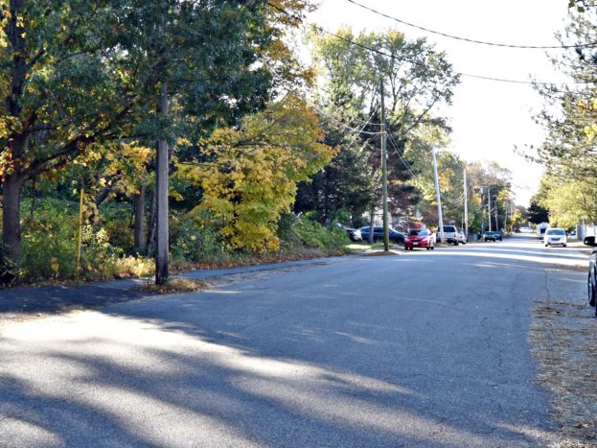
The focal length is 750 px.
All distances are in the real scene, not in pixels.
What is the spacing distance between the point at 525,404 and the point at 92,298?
10.4 metres

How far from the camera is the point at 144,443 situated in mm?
5100

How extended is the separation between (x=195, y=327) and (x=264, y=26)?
10881 millimetres

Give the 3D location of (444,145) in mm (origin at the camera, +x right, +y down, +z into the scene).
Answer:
(15530, -8380, 79439)

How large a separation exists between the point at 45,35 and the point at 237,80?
13.2 ft

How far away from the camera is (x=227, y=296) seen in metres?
15.2

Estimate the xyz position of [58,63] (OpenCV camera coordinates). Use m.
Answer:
(-4.86, -3.25, 15.24)

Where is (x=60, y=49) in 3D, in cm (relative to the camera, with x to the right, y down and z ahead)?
(-508, -373, 1605)

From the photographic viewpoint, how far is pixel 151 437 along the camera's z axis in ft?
17.2

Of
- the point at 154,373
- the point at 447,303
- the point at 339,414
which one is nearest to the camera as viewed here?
the point at 339,414

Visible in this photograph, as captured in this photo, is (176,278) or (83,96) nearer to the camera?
(83,96)

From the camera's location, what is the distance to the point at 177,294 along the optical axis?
53.0 ft

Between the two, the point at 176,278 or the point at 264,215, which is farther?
the point at 264,215

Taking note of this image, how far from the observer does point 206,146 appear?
93.5 feet

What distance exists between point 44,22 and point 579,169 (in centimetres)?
2739

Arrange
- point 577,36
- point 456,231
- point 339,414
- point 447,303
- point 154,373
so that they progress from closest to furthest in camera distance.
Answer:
point 339,414 < point 154,373 < point 447,303 < point 577,36 < point 456,231

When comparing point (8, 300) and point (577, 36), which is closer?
point (8, 300)

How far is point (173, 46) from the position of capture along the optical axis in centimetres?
1582

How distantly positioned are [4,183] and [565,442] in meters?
15.0

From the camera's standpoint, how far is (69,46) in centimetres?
1619

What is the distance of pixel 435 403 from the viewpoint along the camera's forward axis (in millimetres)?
6363

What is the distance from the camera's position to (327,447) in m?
5.08

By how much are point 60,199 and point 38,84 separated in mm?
21644
